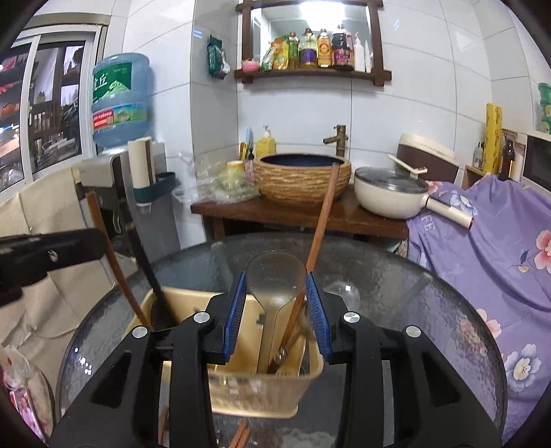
Operator: What's the as-the-crow-flies distance from point (419,81) to the woven basin at (302,175) (cm)?
Robot: 83.1
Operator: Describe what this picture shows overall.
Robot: Black gripper fingers reach toward a cream container holding utensils on a dark round table. Behind it are a wooden stand with a woven-sided basin and a brass-coloured tap, a white lidded pot, and a water dispenser with a blue bottle. A shelf of bottles hangs on the white tiled wall, and a purple floral cloth is at the right.
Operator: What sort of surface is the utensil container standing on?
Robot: It stands on a dark, rounded tabletop with a smooth, slightly reflective finish.
Operator: What's the range from the camera to the translucent spoon at (275,280) (cm)?
Robot: 12.1
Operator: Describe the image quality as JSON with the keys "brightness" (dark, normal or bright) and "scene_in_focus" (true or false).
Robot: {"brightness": "bright", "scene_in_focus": true}
